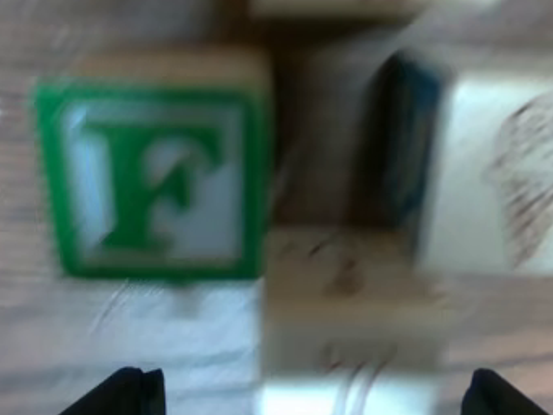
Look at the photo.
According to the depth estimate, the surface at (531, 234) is 7.6 cm from the camera.
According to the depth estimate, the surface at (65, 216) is 7.4 cm from the camera.
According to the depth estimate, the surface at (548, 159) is 7.2 cm from the camera.
